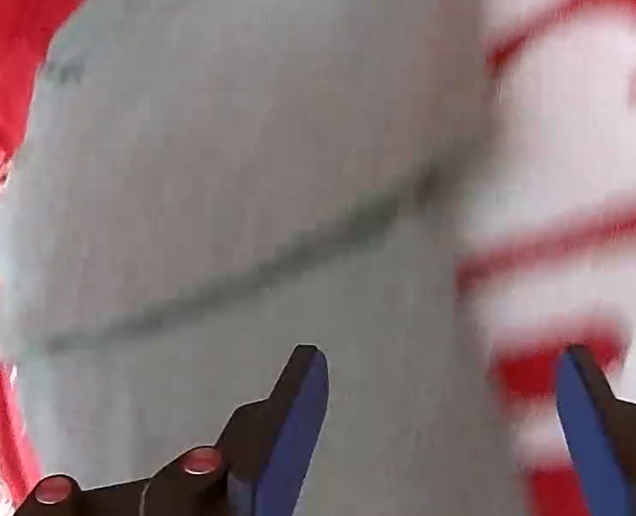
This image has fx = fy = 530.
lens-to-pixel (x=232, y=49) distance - 0.220 m
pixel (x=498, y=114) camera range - 0.155 m
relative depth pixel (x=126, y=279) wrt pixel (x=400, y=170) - 0.088 m
